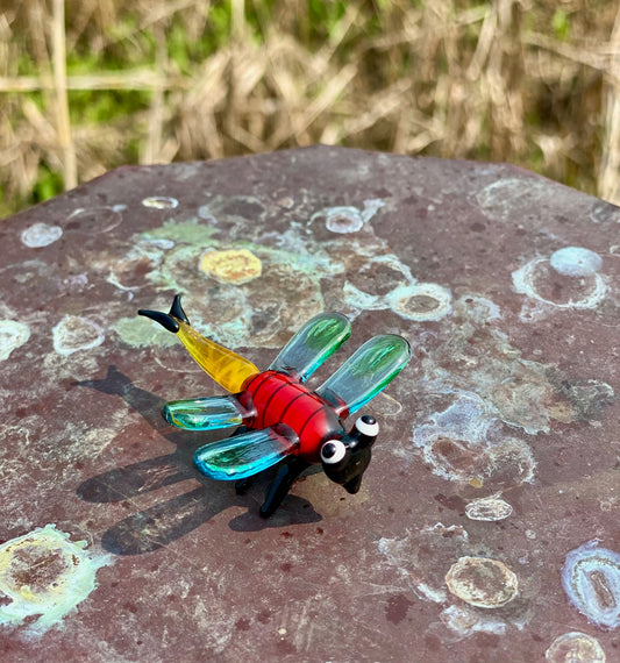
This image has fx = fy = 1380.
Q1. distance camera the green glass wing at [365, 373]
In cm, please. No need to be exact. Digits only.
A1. 27

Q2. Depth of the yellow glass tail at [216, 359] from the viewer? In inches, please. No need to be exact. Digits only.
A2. 11

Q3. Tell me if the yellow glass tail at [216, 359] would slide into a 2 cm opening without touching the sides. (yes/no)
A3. Yes

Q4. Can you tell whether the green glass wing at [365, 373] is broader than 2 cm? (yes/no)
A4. No

